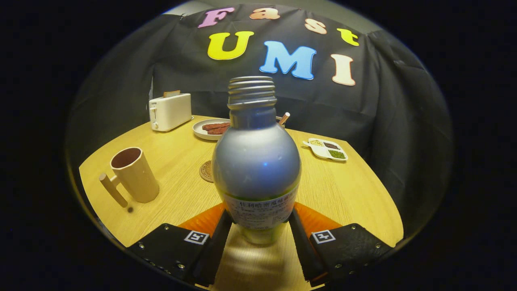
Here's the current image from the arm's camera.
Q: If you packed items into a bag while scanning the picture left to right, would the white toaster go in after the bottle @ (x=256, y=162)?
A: no
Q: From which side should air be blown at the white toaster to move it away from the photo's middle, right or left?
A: right
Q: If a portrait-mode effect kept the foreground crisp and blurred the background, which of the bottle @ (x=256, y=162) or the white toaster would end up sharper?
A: the bottle
